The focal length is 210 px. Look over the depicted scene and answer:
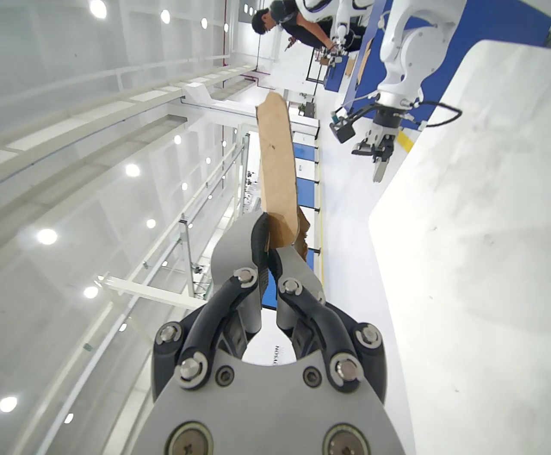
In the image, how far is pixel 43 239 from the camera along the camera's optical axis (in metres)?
2.83

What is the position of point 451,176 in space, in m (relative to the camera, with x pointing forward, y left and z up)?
(0.446, -0.417, 0.130)

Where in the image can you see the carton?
(277, 164)

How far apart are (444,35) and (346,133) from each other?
0.685ft

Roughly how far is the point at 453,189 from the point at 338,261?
253.2cm

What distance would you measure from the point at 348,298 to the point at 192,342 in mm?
2490

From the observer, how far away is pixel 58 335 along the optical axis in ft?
9.98

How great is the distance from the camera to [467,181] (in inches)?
15.83

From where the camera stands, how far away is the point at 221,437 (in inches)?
1.86

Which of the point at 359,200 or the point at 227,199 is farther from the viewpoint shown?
the point at 227,199

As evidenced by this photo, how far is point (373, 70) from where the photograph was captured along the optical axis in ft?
2.85

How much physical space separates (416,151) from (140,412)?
612.5cm

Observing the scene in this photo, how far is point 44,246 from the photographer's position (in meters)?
2.86

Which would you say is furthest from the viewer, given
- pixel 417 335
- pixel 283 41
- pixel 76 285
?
pixel 283 41

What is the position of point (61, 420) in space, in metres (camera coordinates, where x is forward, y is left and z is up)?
(2.472, 2.906, -2.629)

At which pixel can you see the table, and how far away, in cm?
[474,225], 36.9 cm

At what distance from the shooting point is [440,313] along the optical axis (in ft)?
1.32

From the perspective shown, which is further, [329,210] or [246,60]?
[246,60]

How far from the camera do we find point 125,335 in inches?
162.33
